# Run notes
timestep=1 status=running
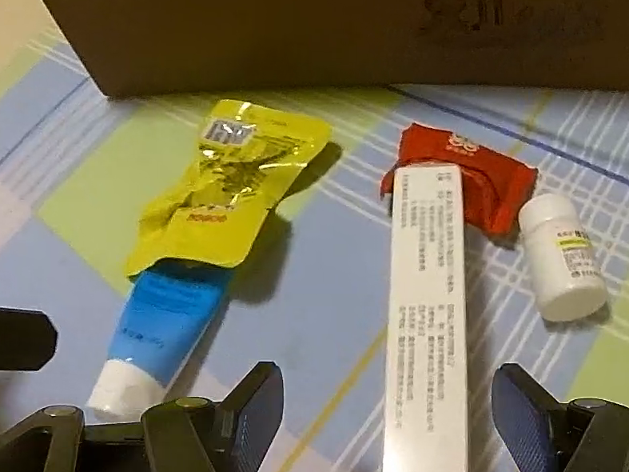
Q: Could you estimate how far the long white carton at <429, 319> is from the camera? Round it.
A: 20 centimeters
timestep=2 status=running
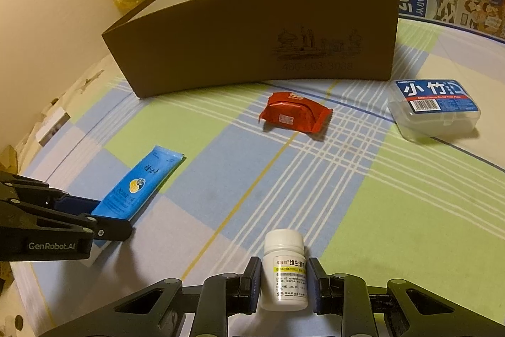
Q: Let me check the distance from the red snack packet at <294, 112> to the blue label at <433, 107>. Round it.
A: 13 centimeters
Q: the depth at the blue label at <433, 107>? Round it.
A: 20 centimeters
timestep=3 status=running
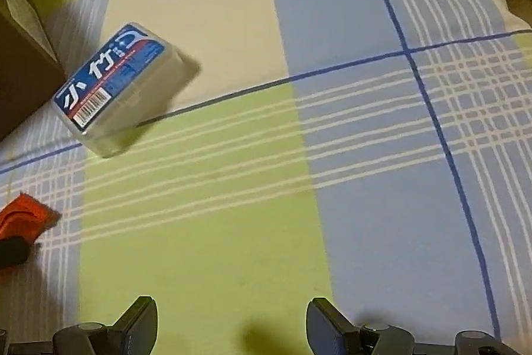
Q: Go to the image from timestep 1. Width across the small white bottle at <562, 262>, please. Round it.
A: 3 centimeters
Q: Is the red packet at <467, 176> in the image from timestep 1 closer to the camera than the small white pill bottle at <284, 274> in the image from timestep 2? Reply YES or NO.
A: NO
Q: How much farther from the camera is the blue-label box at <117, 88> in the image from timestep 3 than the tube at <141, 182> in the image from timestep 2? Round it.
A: 4 centimeters
